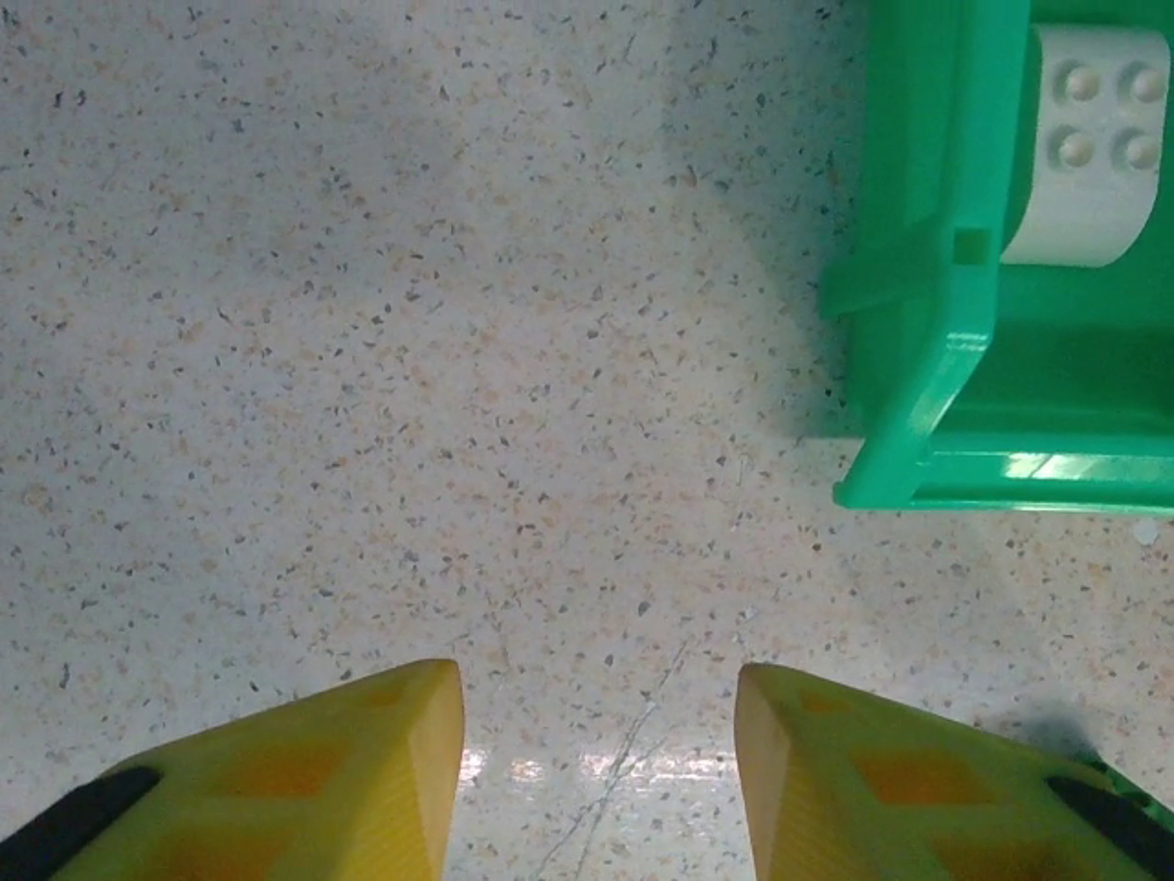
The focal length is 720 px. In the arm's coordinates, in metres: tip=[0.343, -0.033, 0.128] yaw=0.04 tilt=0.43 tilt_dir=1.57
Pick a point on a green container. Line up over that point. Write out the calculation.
Green container: pixel (918, 368)
Going straight down, the gripper lands at: (591, 539)
Gap right in the image ~ 0.063 m
Gap up in the image ~ 0.047 m
Image right, in the arm's axes = (cos(yaw), sin(yaw)) = (cos(0.04), sin(0.04)) = (0.999, 0.040)
Image up, in the arm's axes = (-sin(yaw), cos(yaw)) = (-0.040, 0.999)
Move = gap right * image right + gap up * image up = 0.063 * (0.999, 0.040) + 0.047 * (-0.040, 0.999) = (0.061, 0.049) m
Goal = tip + move = (0.343, -0.033) + (0.061, 0.049) = (0.404, 0.016) m
Length of the move = sqrt(0.061**2 + 0.049**2) = 0.078 m
Lined up already (within 0.02 m)? 0.078 >= 0.02, so no
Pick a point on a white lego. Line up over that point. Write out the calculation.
White lego: pixel (1092, 138)
Going straight down, the gripper lands at: (591, 539)
Gap right in the image ~ 0.126 m
Gap up in the image ~ 0.107 m
Image right, in the arm's axes = (cos(yaw), sin(yaw)) = (cos(0.04), sin(0.04)) = (0.999, 0.040)
Image up, in the arm's axes = (-sin(yaw), cos(yaw)) = (-0.040, 0.999)
Move = gap right * image right + gap up * image up = 0.126 * (0.999, 0.040) + 0.107 * (-0.040, 0.999) = (0.122, 0.112) m
Goal = tip + move = (0.343, -0.033) + (0.122, 0.112) = (0.465, 0.079) m
Length of the move = sqrt(0.122**2 + 0.112**2) = 0.166 m
Lined up already (within 0.02 m)? 0.166 >= 0.02, so no
